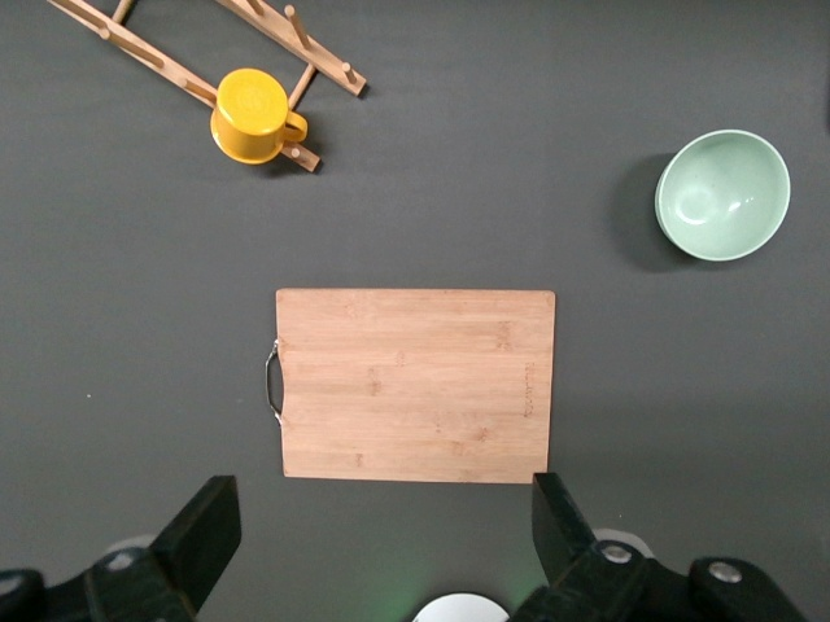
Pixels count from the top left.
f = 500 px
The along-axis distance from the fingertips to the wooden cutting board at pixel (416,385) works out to 0.444 metres.
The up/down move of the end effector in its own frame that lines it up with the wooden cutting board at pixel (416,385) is 0.061 metres down.
